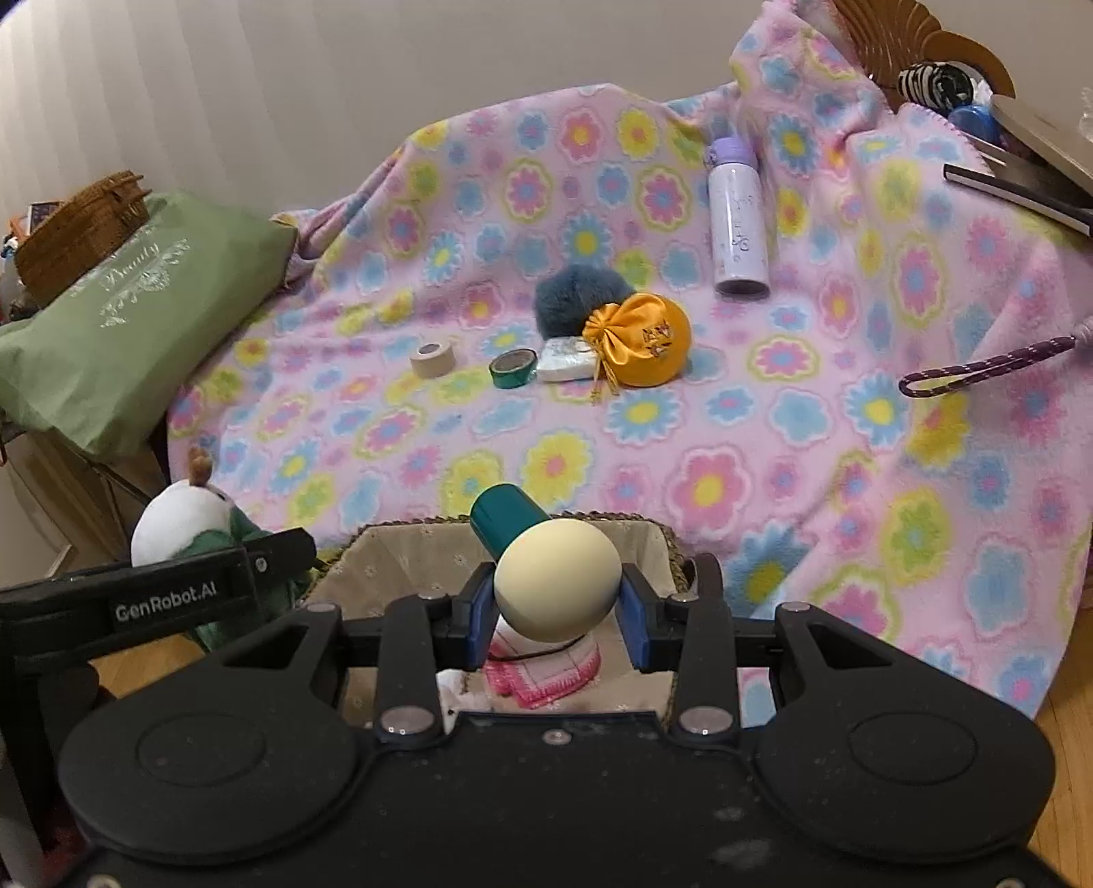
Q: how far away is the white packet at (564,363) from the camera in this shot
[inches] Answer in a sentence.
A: In camera coordinates, the white packet at (564,363) has a depth of 17.9in.
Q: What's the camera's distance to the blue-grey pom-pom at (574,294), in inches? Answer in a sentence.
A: The blue-grey pom-pom at (574,294) has a depth from the camera of 17.4in.
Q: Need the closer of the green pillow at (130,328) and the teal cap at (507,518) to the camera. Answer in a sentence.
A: Of the green pillow at (130,328) and the teal cap at (507,518), the lower depth value goes to the teal cap.
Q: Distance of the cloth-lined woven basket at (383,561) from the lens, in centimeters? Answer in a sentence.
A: Looking through the camera, the cloth-lined woven basket at (383,561) is about 36.3cm away.
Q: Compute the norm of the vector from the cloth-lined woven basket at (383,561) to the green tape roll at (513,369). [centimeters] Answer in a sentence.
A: Measured in 3D, the distance from the cloth-lined woven basket at (383,561) to the green tape roll at (513,369) is 21.4cm.
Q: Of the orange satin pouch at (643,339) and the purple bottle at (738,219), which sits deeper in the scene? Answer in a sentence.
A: Between the orange satin pouch at (643,339) and the purple bottle at (738,219), the greater distance from the camera belongs to the purple bottle.
